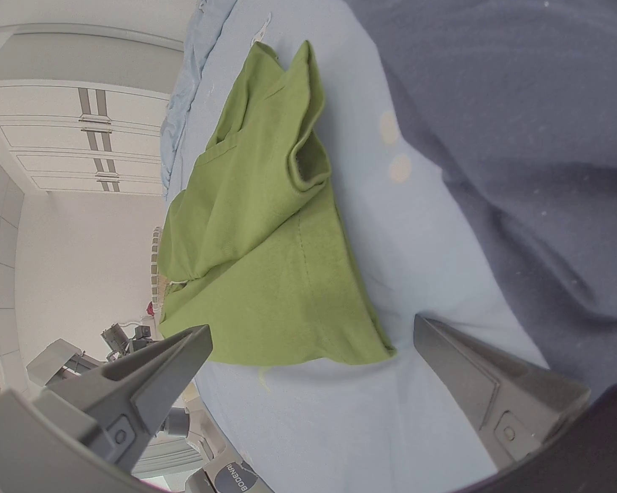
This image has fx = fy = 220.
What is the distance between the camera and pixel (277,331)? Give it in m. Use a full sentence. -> Seen from the camera, pixel (277,331) lies at a depth of 0.118 m.
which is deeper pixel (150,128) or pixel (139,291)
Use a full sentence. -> Between pixel (150,128) and pixel (139,291), the one lying at greater depth is pixel (139,291).
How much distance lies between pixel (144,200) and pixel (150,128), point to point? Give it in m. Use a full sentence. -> In the real scene, pixel (144,200) and pixel (150,128) are separated by 1.699 m, point to point.
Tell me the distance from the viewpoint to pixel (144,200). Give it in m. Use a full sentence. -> Relative to the camera, pixel (144,200) sits at a depth of 2.502 m.
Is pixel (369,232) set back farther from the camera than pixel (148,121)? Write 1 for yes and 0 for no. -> 0
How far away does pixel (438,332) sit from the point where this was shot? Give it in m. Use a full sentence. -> The z-distance from the camera to pixel (438,332) is 0.065 m.
